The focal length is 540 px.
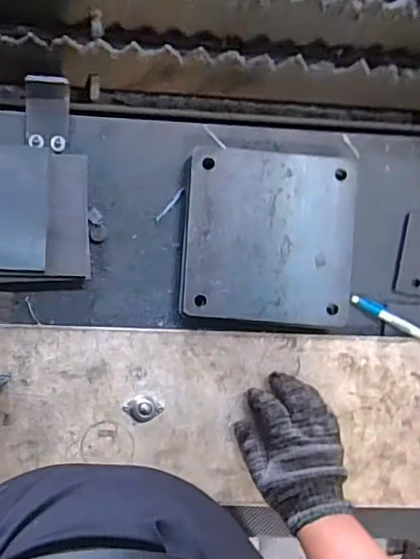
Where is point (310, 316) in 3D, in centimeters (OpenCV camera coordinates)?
(11.5, 4.9, 67.5)

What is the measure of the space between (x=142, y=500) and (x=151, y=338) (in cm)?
30.1

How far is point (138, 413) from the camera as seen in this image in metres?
0.597

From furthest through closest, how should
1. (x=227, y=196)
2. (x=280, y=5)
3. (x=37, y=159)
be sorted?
(x=280, y=5) > (x=227, y=196) > (x=37, y=159)

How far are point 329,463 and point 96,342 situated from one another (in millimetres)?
294

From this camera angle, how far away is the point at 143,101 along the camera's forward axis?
2.849 ft

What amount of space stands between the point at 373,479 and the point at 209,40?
0.633 meters

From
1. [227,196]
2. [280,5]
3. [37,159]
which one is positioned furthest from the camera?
[280,5]

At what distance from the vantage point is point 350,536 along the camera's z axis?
531 mm

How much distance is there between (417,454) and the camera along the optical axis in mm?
688

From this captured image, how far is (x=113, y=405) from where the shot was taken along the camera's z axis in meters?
0.607

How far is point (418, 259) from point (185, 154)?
1.070 feet

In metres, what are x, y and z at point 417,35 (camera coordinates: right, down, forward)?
(0.273, -0.322, 0.880)

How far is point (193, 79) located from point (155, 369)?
1.294 ft

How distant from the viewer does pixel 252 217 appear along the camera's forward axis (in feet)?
2.223

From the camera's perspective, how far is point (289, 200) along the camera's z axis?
2.272 ft

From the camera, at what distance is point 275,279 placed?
2.211 ft

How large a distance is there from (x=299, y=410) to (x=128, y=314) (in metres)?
0.229

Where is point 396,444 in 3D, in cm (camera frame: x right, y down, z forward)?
(22.6, 20.8, 68.6)

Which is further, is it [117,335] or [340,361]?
[340,361]

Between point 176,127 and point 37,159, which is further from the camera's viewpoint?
point 176,127

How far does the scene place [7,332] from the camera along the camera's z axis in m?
0.591
